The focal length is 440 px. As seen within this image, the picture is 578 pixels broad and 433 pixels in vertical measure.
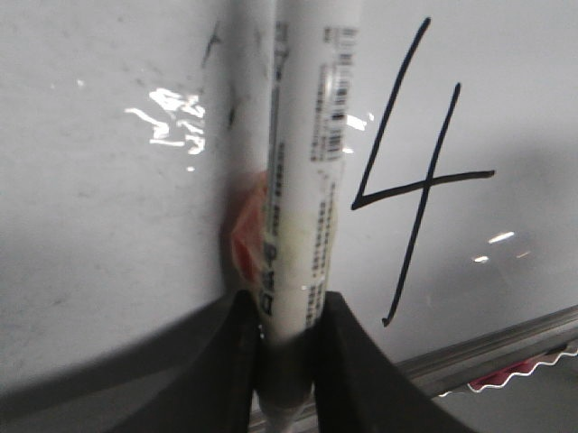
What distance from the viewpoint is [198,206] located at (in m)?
0.114

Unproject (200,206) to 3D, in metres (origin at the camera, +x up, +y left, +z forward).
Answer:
(-0.002, 0.023, 0.114)

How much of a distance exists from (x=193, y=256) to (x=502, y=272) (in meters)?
0.140

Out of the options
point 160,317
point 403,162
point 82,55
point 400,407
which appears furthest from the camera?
point 403,162

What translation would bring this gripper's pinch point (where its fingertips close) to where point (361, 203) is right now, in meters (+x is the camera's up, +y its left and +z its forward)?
(0.031, -0.023, 0.024)

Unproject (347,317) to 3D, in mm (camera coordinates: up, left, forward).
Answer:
(-26, -13, 98)

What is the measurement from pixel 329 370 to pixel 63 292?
6.4 cm

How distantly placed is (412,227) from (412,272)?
0.019 metres

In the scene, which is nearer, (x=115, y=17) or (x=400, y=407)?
(x=400, y=407)

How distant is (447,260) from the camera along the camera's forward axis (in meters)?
0.172

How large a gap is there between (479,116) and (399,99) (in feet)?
0.122

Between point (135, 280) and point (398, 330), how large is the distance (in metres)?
0.105

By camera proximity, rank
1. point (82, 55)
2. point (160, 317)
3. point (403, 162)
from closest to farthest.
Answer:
point (82, 55) → point (160, 317) → point (403, 162)

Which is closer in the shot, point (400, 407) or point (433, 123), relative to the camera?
point (400, 407)

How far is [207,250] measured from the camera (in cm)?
11.9

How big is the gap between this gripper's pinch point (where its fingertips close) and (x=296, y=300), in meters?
0.017

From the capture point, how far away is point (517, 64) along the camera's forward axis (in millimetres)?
154

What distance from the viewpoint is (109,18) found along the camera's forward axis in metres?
0.091

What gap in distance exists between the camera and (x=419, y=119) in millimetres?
140

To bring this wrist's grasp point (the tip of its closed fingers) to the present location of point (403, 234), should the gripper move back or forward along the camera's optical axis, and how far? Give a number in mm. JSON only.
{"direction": "forward", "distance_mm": 39}

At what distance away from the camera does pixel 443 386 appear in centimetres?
19.6

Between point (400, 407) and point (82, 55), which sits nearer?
point (400, 407)

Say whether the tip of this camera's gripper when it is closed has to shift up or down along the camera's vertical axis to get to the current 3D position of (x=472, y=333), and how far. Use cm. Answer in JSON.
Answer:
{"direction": "down", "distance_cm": 2.6}

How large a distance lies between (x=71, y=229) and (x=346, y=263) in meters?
0.083

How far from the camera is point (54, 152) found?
0.095 meters

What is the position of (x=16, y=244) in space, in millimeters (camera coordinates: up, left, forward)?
(-10, 59, 97)

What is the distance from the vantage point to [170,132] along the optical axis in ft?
0.342
